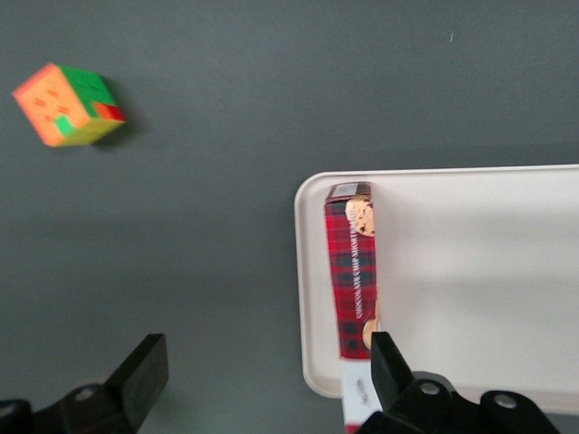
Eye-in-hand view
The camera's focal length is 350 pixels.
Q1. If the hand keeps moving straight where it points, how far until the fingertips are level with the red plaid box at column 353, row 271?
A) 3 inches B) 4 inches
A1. B) 4 inches

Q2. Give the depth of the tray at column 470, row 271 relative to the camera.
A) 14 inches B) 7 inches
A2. A) 14 inches

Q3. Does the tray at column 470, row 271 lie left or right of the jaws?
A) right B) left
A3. A) right

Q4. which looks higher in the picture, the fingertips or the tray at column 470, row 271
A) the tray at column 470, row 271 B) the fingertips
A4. A) the tray at column 470, row 271

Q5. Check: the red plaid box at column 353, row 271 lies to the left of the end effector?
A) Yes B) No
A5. B) No

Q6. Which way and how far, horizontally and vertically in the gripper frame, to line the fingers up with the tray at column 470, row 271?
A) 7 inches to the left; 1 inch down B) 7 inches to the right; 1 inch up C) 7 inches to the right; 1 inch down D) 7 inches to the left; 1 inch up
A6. C) 7 inches to the right; 1 inch down

